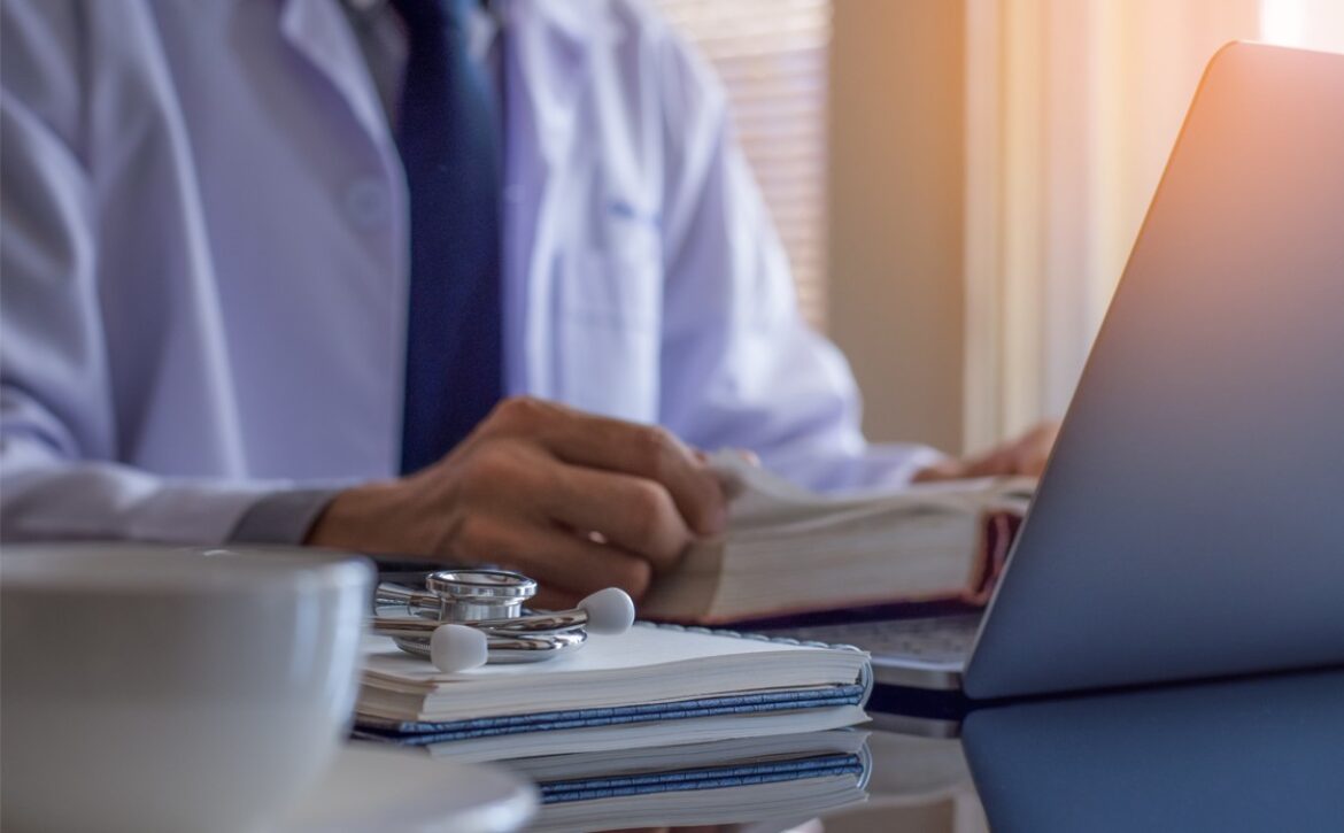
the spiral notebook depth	32.0 inches
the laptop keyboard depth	45.2 inches
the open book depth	45.4 inches
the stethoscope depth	34.2 inches
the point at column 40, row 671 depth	24.8 inches
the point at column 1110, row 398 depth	35.0 inches
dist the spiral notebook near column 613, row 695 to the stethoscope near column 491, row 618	3.0 inches
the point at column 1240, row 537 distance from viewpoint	37.5 inches
